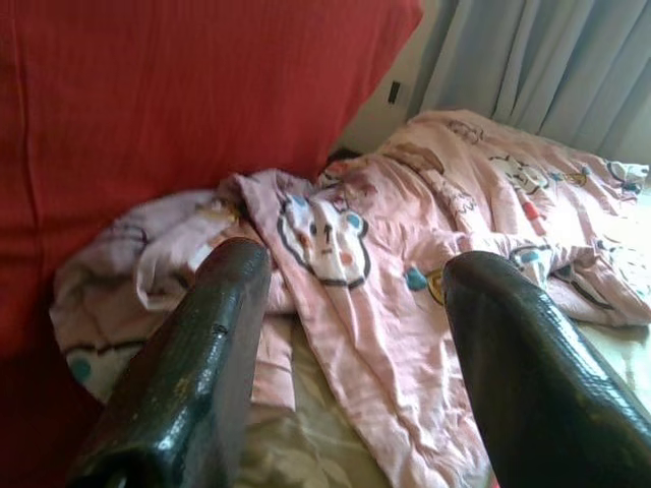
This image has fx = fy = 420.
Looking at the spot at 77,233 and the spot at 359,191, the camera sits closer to the spot at 77,233.
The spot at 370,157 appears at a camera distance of 1085mm.
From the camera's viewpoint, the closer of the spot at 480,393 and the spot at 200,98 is the spot at 480,393.
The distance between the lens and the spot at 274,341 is 513mm.
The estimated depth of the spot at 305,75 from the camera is 618mm.
